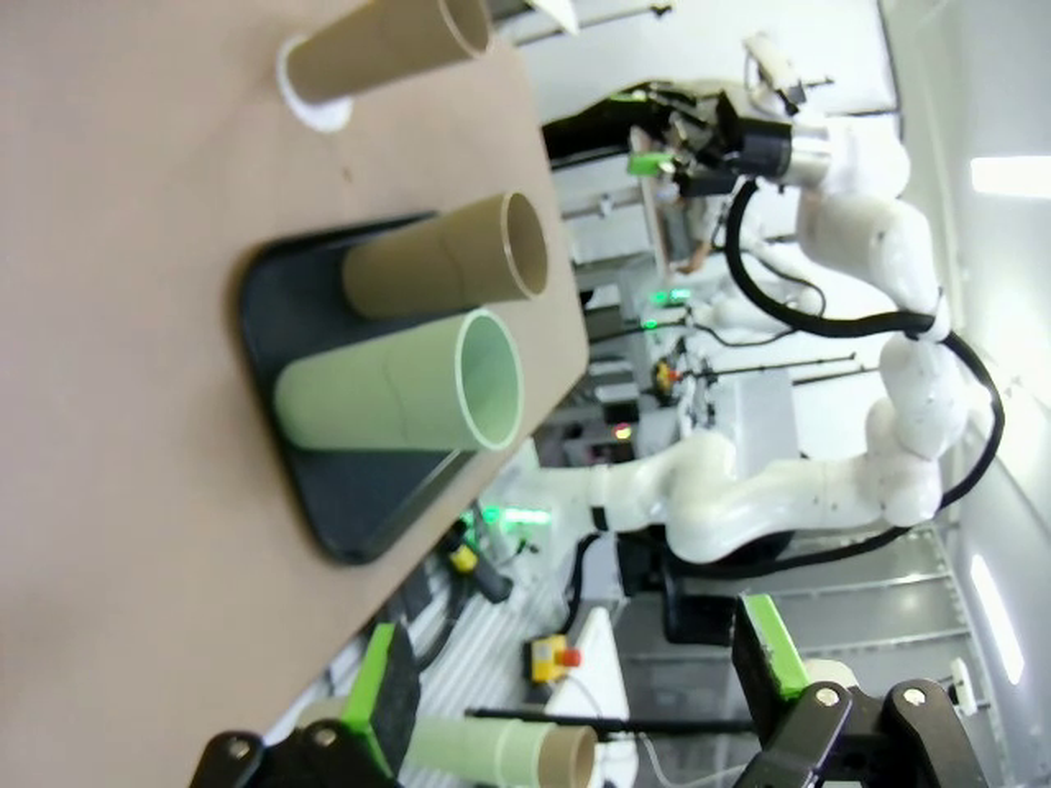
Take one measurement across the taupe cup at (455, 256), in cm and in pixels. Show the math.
Real span ≈ 16.7 cm
Edges: (344, 275), (544, 241)
Apparent span = √((544 − 344)² + (275 − 241)²) = 203 px
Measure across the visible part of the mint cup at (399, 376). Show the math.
Real span ≈ 7.1 cm
Edges: (399, 334), (399, 448)
Apparent span = 448 − 334 = 114 px
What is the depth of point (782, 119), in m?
0.479
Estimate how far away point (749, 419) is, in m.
2.423
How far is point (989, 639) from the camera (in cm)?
242.8
